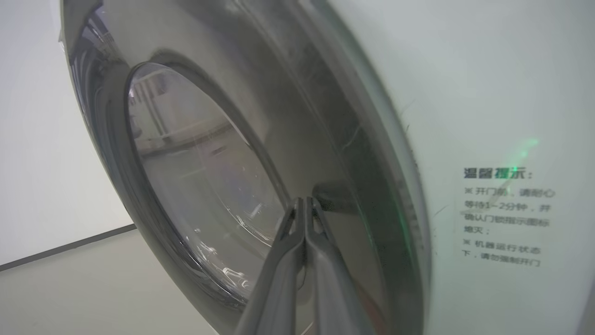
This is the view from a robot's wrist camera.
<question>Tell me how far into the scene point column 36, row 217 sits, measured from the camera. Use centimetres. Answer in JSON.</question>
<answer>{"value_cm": 99.1}</answer>
